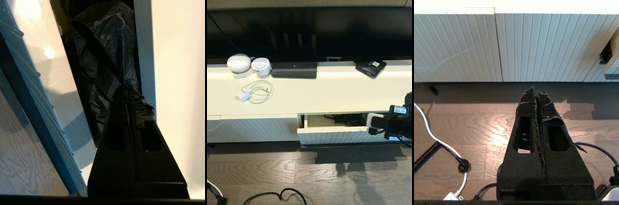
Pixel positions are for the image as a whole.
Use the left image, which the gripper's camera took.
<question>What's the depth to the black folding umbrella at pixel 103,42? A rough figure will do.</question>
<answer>Its depth is about 13 centimetres.</answer>
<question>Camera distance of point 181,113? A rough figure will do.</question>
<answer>19 centimetres or so.</answer>
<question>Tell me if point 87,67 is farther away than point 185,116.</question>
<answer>no</answer>
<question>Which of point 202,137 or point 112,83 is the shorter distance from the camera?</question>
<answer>Point 112,83 is nearer the lens.</answer>
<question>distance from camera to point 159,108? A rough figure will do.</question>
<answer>16 centimetres.</answer>
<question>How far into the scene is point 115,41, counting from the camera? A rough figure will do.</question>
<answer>Around 14 centimetres.</answer>
